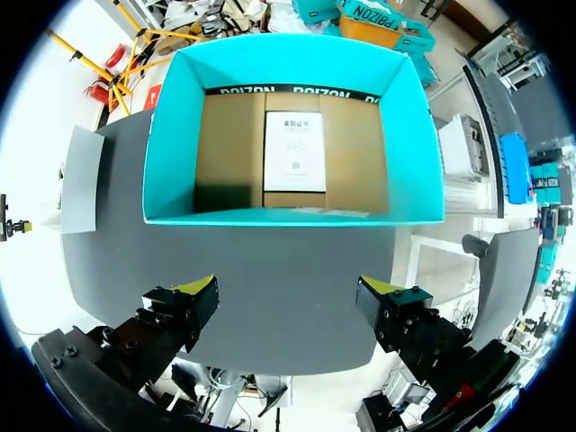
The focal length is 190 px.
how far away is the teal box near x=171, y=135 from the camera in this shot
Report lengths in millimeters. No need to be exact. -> 239
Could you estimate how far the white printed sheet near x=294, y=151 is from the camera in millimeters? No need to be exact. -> 348
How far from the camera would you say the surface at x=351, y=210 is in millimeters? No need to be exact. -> 349
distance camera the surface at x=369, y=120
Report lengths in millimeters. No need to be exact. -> 346
